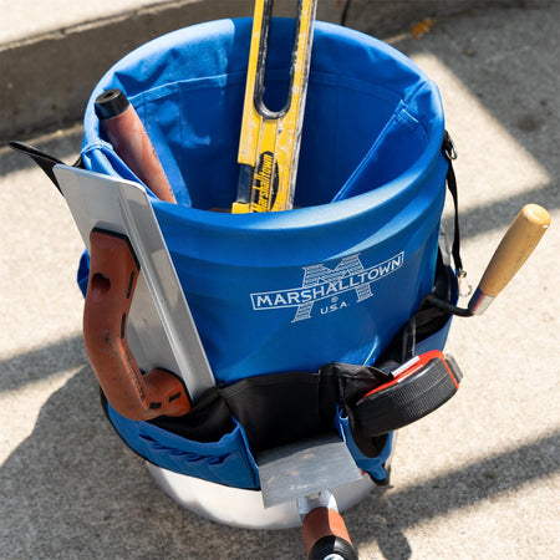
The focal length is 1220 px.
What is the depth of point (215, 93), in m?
1.322
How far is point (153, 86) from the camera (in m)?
1.256
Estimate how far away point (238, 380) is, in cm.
114.0
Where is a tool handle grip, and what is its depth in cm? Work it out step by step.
Location: (113, 336)
Endpoints: (93, 232), (146, 418)
Apparent size = √((146 - 93)² + (418 - 232)²) = 193 px
Real size ≈ 16.4 cm
Depth = focal length × real size / apparent size = 1220 × 16.4 / 193 = 103.7 cm
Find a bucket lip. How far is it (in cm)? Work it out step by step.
Location: (299, 214)
Endpoints: (85, 115), (428, 172)
Apparent size = √((428 - 85)² + (172 - 115)²) = 348 px
Real size ≈ 29.7 cm
Depth = focal length × real size / apparent size = 1220 × 29.7 / 348 = 104.1 cm
